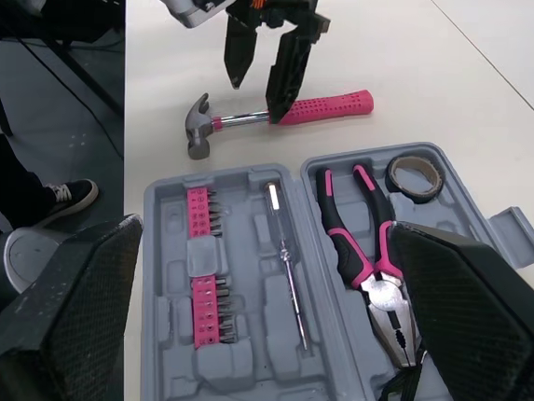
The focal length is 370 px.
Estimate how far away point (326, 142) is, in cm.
33.2
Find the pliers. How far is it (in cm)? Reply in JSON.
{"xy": [379, 281], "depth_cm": 24.0}
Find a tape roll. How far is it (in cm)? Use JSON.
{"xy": [432, 172], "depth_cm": 29.0}
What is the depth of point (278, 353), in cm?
22.2
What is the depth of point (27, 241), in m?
0.358
